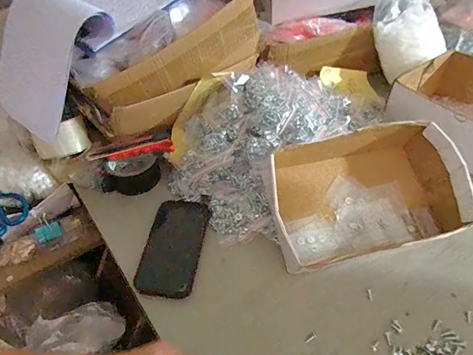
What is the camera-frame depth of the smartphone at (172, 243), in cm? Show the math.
Edges: (185, 200), (159, 297)
Actual span across the line of sight ≈ 14.7 cm
Span in pixels = √((185 − 159)² + (297 − 200)²) = 100 px
Focal length ≈ 360 px
Distance = focal length × actual span / span in pixels = 360 × 14.7 / 100 = 52.9 cm
